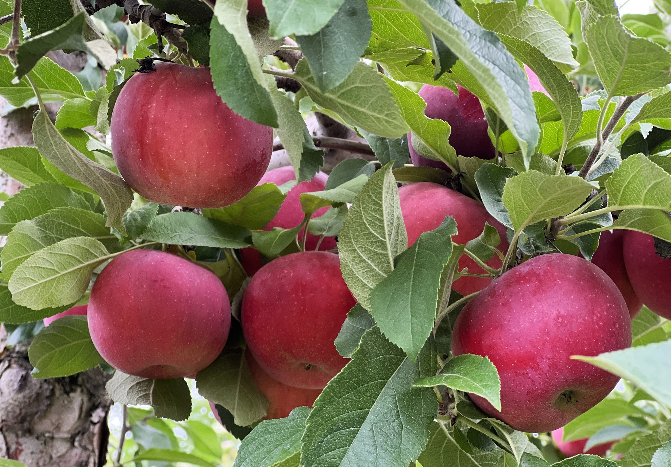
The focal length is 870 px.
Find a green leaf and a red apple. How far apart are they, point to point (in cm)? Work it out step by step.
Green leaf: at (371, 235), depth: about 38.7 cm
Red apple: at (546, 338), depth: about 37.1 cm
Offset in the image plane: about 8.6 cm
Depth offset = 38.7 - 37.1 = 1.6 cm
Straight-line distance = sqrt(offset in the image plane^2 + depth offset^2) = sqrt(8.6^2 + 1.6^2) = 8.7 cm
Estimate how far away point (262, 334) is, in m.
0.46
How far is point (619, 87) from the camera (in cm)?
38.5
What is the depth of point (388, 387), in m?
0.37
